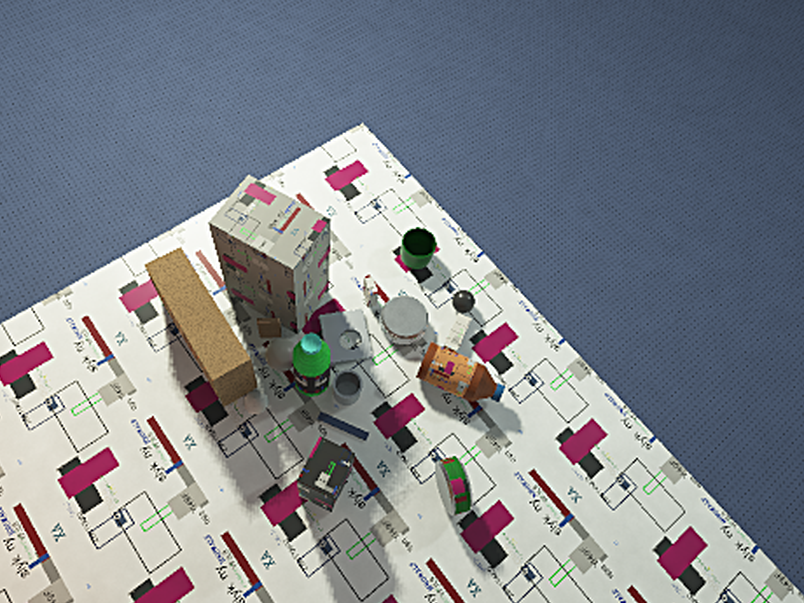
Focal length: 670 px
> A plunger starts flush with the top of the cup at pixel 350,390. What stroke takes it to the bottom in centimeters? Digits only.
4.4
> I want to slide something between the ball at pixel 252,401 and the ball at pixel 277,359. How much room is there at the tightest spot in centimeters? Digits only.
4.2
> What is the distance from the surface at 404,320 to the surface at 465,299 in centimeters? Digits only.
11.8
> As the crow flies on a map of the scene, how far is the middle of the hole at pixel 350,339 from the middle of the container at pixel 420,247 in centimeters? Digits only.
21.8
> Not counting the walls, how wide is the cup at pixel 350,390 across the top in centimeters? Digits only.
4.2
